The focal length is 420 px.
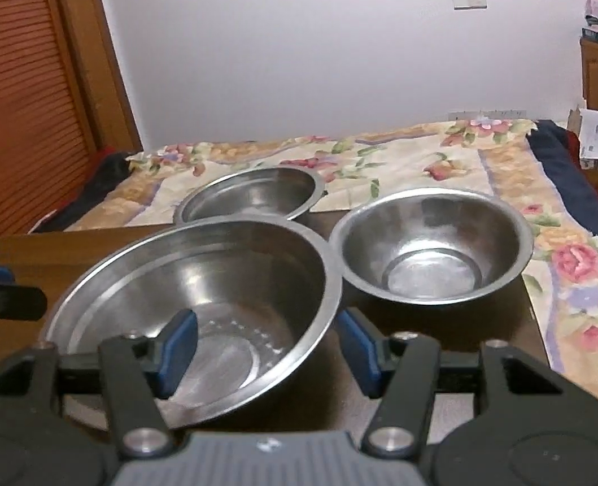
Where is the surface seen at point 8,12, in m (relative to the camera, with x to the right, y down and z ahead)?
(-0.875, -0.694, 0.892)

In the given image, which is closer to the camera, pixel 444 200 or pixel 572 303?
pixel 444 200

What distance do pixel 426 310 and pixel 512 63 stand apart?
77.98 inches

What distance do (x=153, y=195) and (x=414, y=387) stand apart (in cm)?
124.9

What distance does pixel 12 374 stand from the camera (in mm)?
69

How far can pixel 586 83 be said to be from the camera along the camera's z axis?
159.4 centimetres

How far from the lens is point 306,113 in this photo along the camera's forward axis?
209.1 cm

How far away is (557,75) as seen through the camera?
1674 millimetres

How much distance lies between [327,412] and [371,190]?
857 mm

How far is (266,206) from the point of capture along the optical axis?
0.37 m

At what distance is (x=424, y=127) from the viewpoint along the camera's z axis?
4.221 ft

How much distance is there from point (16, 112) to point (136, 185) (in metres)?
0.47

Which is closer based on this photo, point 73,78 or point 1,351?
point 1,351

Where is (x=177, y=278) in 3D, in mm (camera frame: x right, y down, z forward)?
(-73, 22, 243)

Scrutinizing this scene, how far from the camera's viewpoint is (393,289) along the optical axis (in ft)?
0.91

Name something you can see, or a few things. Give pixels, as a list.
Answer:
- big bowl (201, 300)

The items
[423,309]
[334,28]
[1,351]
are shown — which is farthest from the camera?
[334,28]

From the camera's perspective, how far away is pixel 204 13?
1.90 metres
